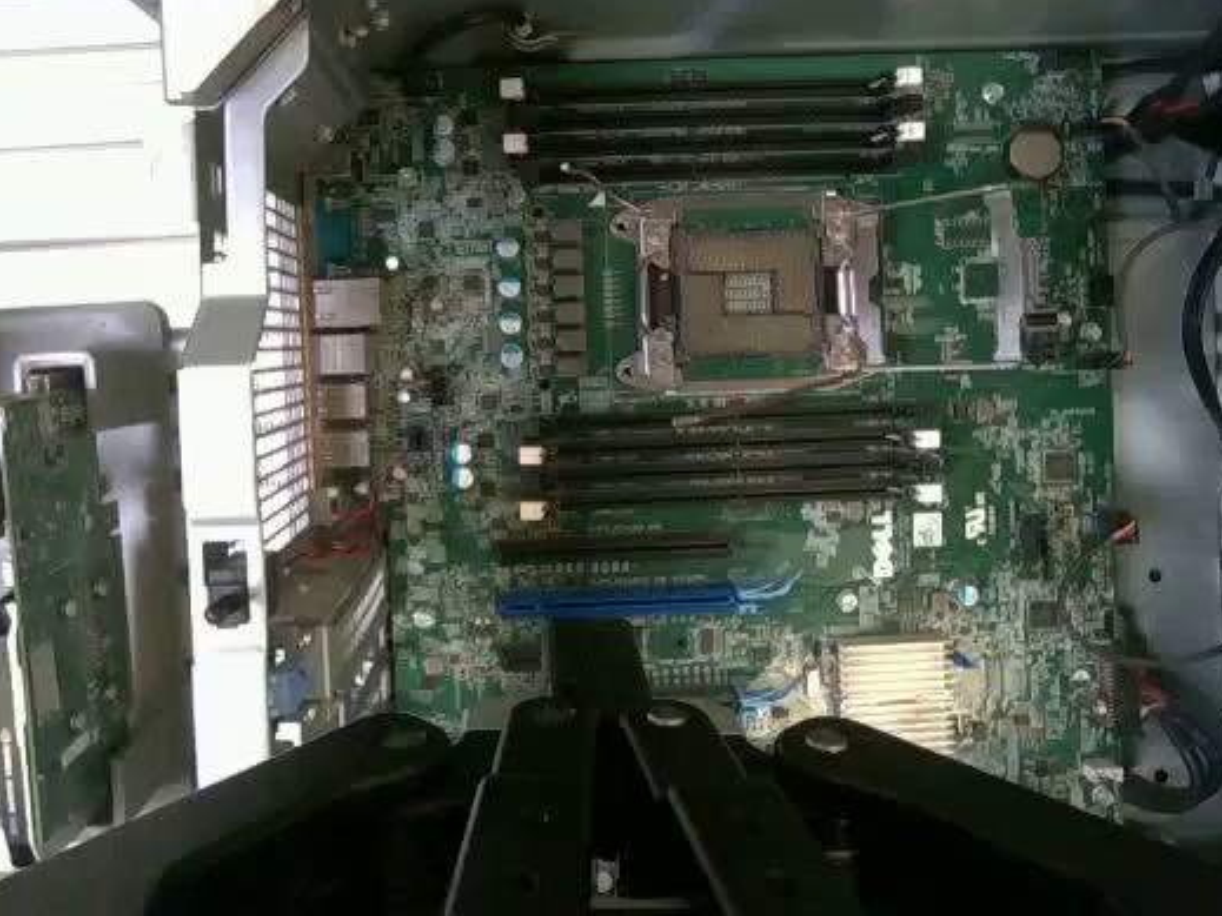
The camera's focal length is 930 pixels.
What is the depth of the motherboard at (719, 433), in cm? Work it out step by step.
Physical span ≈ 24.9 cm
Endpoints: (710, 61), (726, 704)
Span in pixels = √((726 − 710)² + (704 − 61)²) = 643 px
Distance from the camera = focal length × physical span / span in pixels = 930 × 24.9 / 643 = 36.0 cm
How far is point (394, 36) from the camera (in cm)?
31.9
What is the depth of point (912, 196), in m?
0.356
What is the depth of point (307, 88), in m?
0.239
